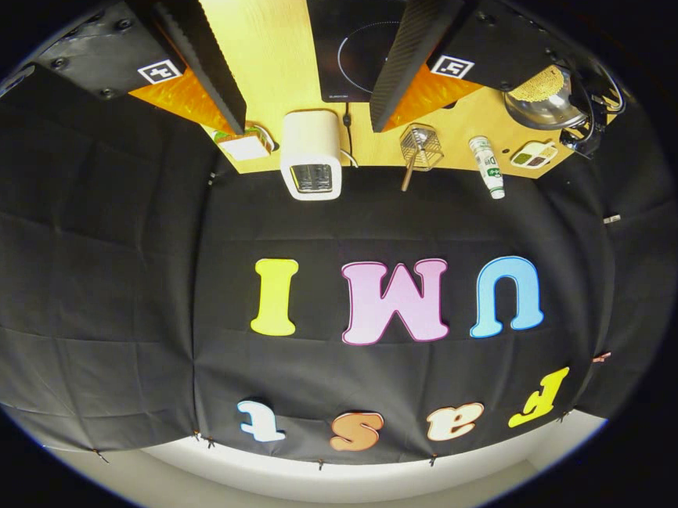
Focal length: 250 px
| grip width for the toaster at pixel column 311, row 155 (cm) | 11.9 |
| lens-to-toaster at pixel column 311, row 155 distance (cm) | 46.6 |
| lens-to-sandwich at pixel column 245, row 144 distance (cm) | 55.6 |
